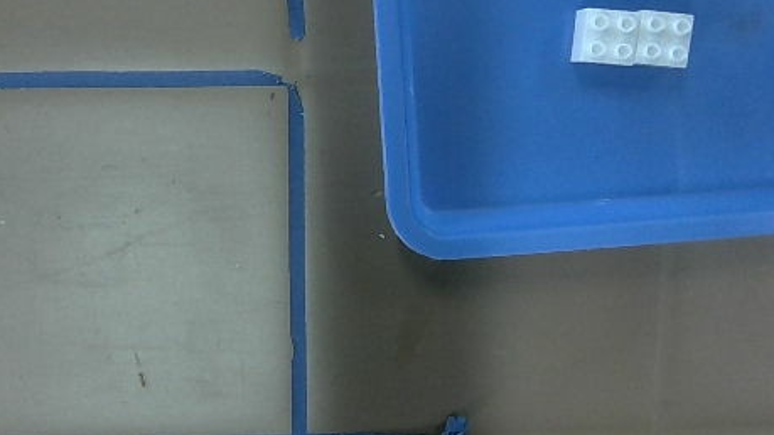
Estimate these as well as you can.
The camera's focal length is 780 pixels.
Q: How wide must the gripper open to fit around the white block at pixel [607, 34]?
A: 0.037 m
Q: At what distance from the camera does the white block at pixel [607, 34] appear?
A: 0.466 m
